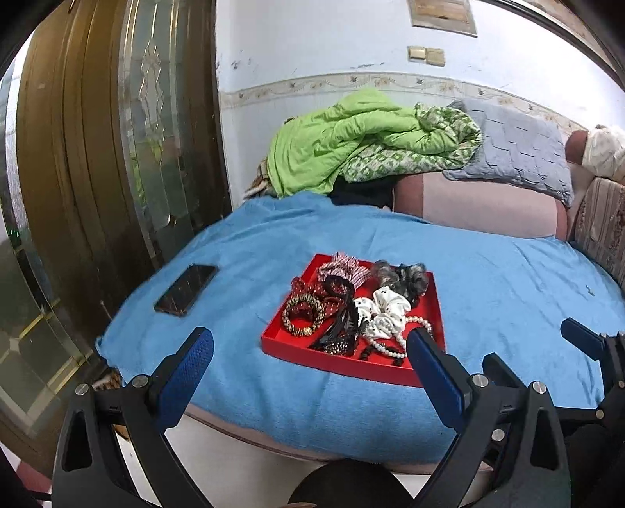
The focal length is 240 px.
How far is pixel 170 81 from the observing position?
26.92 inches

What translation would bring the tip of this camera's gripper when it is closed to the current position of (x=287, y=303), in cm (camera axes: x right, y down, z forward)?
(-3.3, 2.5, 20.1)

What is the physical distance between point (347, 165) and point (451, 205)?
403 millimetres

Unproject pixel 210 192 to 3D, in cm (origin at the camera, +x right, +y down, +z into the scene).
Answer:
(-51.1, -34.8, 111.0)

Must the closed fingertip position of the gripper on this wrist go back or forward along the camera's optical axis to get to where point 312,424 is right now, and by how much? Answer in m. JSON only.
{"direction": "forward", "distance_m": 0.095}

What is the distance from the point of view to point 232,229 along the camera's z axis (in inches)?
26.41

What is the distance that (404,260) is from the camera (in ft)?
1.707

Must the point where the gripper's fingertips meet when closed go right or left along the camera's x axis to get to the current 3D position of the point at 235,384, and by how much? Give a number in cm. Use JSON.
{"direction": "left", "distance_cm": 9.7}

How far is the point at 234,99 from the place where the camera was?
3.397 ft

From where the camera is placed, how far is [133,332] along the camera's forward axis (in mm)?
332

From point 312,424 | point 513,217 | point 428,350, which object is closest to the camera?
point 428,350

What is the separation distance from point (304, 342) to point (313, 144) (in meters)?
0.728

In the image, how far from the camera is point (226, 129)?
107.7 centimetres

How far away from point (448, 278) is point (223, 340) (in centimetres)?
45.0

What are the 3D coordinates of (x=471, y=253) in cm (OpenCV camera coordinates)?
(43.2, -2.0, 54.1)

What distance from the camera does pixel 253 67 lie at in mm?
918

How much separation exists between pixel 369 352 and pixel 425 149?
72.2 cm

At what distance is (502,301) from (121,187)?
1146 millimetres

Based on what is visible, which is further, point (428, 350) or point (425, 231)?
point (425, 231)

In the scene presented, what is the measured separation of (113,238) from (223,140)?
2.468 ft

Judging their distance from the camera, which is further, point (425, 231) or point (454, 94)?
point (454, 94)

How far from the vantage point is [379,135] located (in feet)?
2.538

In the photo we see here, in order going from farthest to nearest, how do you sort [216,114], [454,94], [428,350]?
[216,114]
[454,94]
[428,350]

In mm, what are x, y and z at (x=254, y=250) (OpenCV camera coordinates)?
(-135, -25, 564)

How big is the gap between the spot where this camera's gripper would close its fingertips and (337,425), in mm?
178

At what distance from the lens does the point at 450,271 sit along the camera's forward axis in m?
0.476

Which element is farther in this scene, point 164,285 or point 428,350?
point 164,285
